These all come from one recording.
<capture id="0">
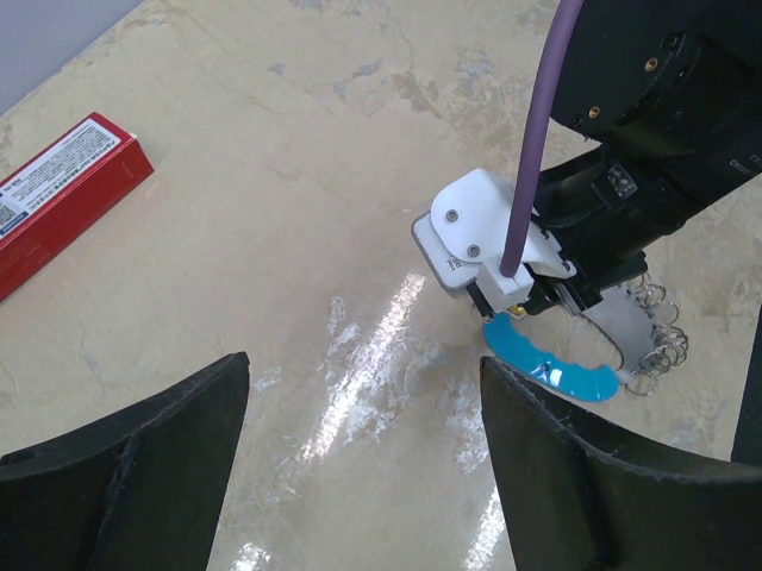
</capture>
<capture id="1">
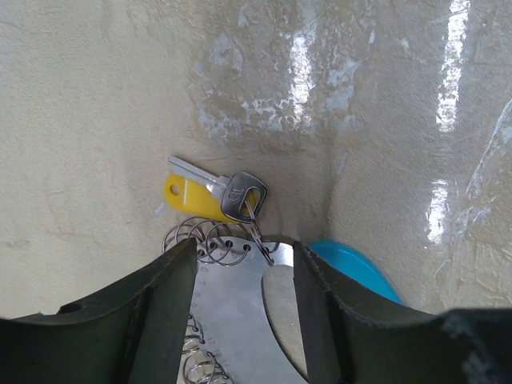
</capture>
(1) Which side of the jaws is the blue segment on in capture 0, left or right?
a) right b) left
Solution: a) right
